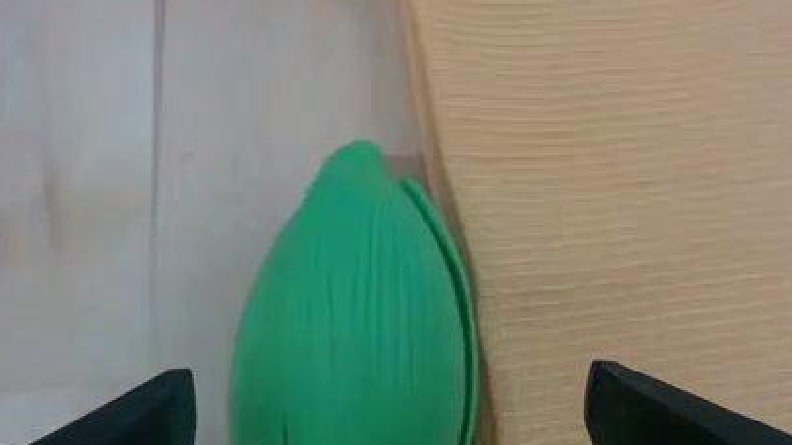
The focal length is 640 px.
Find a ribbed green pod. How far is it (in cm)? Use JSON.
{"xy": [355, 377], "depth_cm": 10.9}
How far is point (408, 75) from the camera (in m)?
0.179
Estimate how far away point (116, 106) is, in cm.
17.2
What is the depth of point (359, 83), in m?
0.178
